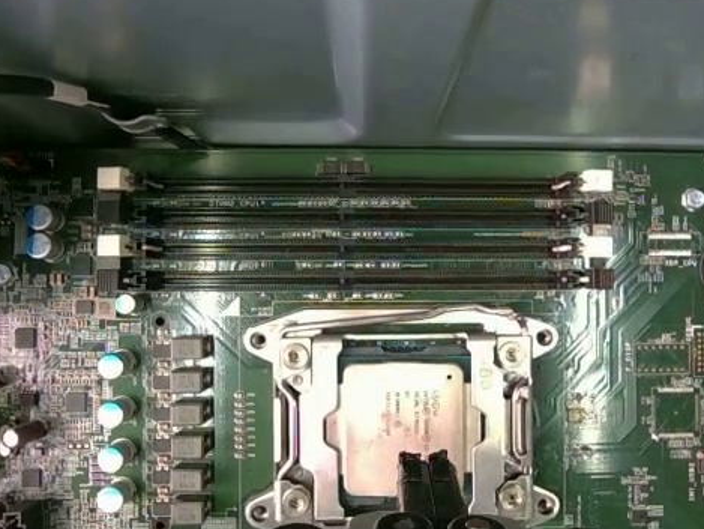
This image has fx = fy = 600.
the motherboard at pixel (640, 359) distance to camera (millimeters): 196
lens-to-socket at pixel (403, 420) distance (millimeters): 190
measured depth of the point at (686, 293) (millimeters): 197
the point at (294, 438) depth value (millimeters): 193
